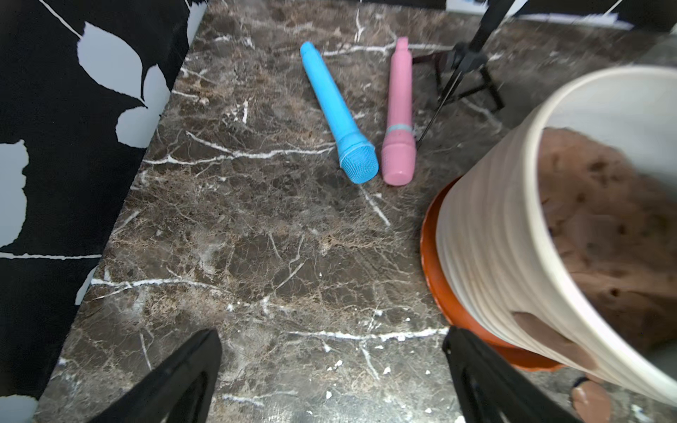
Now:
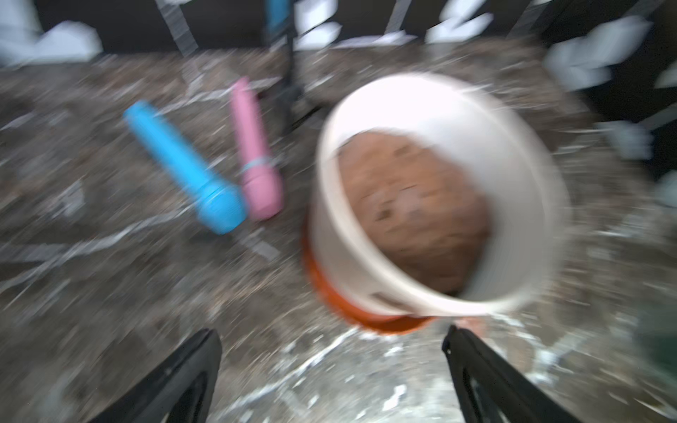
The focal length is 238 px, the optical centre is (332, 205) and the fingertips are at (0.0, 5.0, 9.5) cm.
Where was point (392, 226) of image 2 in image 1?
[566, 250]
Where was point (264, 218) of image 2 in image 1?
[395, 184]
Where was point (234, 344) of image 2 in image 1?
[334, 284]
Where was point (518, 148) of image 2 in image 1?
out of view
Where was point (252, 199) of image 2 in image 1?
[389, 162]
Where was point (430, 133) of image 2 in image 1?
[651, 158]
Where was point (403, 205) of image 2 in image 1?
[579, 231]
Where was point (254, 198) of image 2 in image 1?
[391, 162]
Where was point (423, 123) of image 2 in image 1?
[648, 144]
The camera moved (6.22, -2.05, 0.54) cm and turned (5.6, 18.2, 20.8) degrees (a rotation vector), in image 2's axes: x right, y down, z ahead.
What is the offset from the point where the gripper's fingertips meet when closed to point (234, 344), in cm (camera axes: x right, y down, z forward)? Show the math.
Same point in image 1: (334, 284)
Lens distortion: small
Without the rotation = (334, 284) rotated by (-5.6, -18.2, -20.8) degrees = (291, 321)
Shift in x = 291 − 234 = 57 px
Pixels from centre = 291 − 332 = -41 px
Depth = (focal length × move right − pixels from centre × move ahead) / shift = (238 × 6.22 − (-41) × 0.54) / 57 = (1480.36 − (-22.14)) / 57 = 1502.5 / 57 = 26.4 cm
Right of the camera ≈ -10.9 cm
Down from the camera ≈ 14.6 cm
Offset = (right, down, depth) − fingertips = (-10.9, 14.6, 26.4) − (0.0, 5.0, 9.5) = (-10.9, 9.6, 16.9) cm
If I closed now, would that point be between the fingertips? no
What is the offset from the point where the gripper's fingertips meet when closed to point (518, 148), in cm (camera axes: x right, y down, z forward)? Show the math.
Same point in image 1: out of view, so can't triangulate
Depth ≈ 22.1 cm
Right of the camera ≈ 17.4 cm
Down from the camera ≈ -4.9 cm
Offset = (right, down, depth) − fingertips = (17.4, -4.9, 22.1) − (0.0, 5.0, 9.5) = (17.4, -9.9, 12.6) cm
If I closed now, would that point be between the fingertips? no
